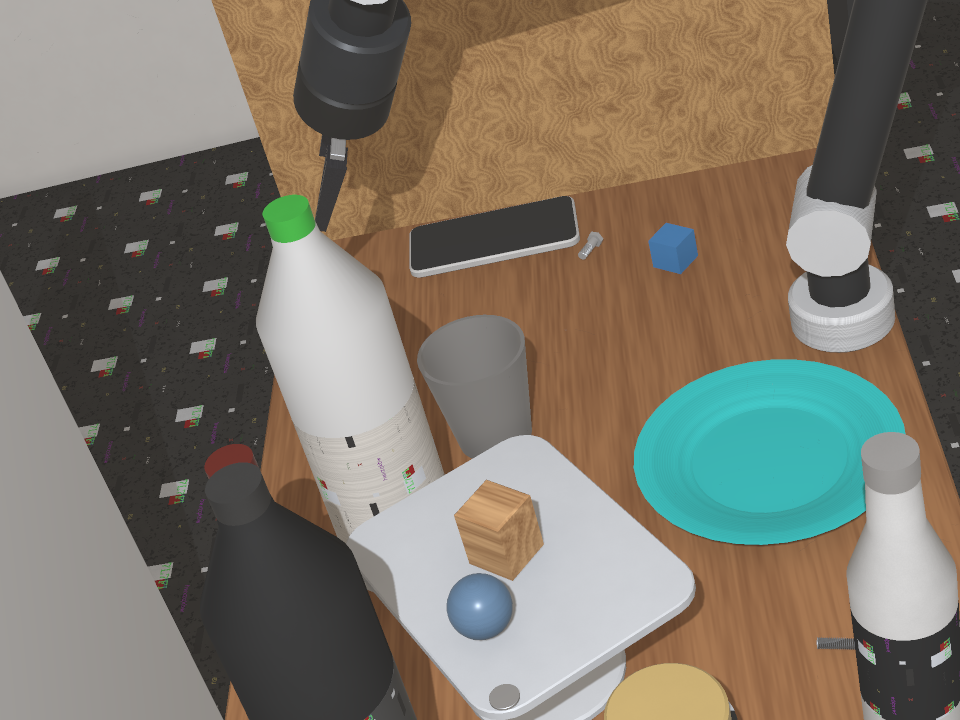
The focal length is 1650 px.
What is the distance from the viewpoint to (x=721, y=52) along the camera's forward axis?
1525mm

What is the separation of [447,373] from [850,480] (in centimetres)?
32.2

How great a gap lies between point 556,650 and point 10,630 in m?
0.703

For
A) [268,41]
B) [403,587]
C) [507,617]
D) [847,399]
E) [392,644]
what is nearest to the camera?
[507,617]

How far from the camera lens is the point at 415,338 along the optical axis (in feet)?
4.679

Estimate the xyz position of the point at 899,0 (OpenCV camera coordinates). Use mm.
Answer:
(280, -240, 1099)

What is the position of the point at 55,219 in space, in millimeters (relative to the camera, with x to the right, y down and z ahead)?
(-927, -307, 3597)

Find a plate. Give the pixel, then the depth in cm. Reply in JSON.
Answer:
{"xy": [762, 451], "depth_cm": 121.7}

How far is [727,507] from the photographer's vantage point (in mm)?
1180

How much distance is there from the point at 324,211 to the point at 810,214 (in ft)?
1.239

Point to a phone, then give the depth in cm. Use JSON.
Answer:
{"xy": [493, 236], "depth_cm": 150.6}

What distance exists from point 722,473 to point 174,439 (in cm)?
183.7

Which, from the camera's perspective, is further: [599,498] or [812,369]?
[812,369]

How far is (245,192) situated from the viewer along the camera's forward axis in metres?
3.507

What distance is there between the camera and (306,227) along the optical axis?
1032 mm

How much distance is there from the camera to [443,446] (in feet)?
4.289

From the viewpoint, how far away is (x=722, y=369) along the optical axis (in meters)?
1.280

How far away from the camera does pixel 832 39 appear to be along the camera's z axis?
11.153ft

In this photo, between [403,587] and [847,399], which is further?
[847,399]
